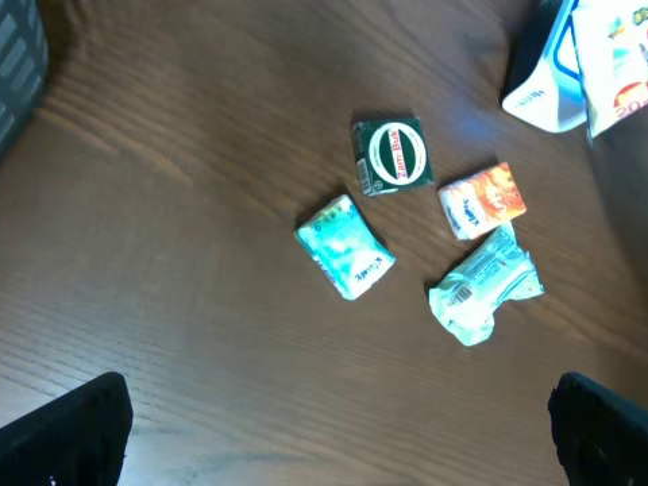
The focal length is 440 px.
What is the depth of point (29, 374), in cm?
30.2
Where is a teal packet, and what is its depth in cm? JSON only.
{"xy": [353, 258], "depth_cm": 35.9}
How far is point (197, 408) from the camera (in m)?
0.339
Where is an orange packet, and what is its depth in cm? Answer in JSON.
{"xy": [482, 200], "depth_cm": 41.1}
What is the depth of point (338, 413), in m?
0.377
